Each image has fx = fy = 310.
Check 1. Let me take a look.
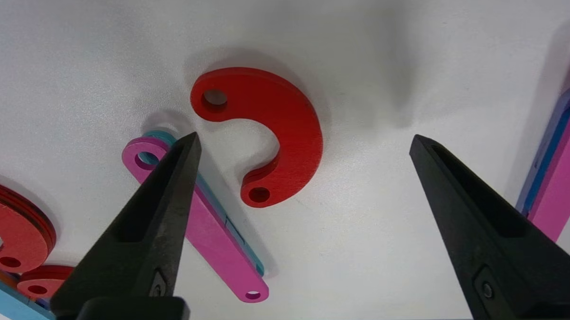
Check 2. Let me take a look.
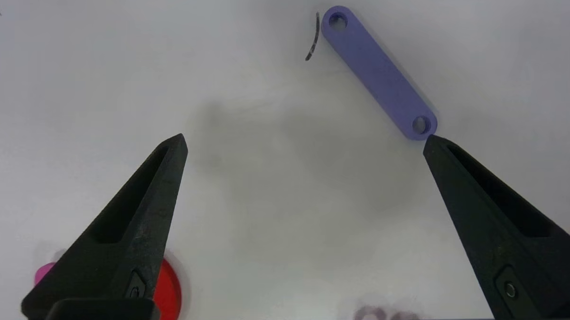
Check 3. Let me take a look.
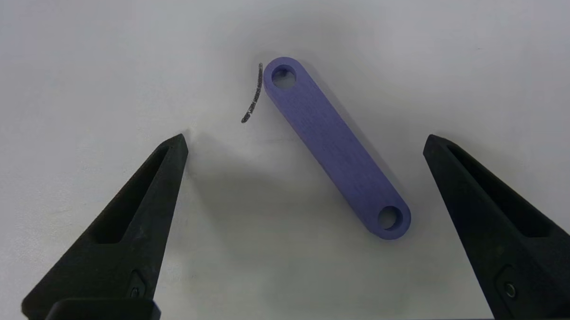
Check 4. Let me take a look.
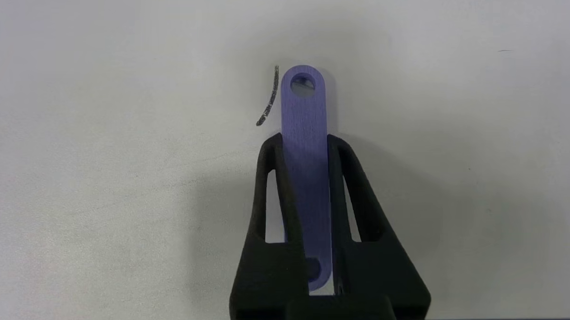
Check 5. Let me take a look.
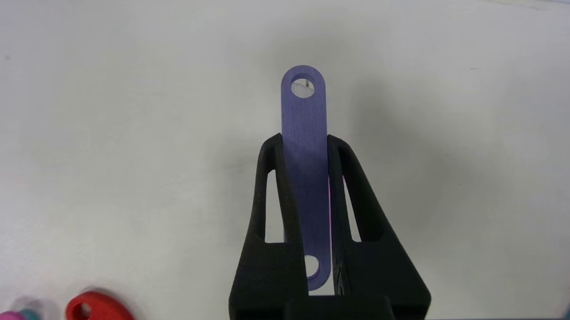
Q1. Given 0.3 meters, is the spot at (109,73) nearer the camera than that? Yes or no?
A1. Yes

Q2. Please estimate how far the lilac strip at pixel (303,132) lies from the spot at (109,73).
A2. Roughly 0.139 meters.

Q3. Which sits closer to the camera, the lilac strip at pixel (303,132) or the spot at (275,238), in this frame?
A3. Closer: the lilac strip at pixel (303,132)

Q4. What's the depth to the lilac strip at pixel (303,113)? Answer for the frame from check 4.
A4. 0.120 meters, roughly.

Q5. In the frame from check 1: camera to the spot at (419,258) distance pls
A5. 0.197 meters.

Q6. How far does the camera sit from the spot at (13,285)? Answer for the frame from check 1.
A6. Close to 0.178 meters.

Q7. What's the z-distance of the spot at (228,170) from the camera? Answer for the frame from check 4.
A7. Around 0.129 meters.

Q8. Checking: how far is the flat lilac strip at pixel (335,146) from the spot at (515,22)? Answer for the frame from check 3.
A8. Somewhere around 0.108 meters.

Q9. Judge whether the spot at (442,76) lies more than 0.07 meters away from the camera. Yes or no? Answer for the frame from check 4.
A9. Yes

